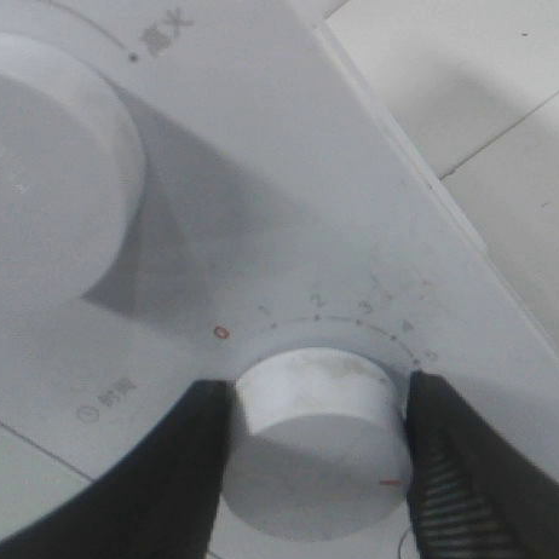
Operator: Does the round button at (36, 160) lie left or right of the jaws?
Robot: Left.
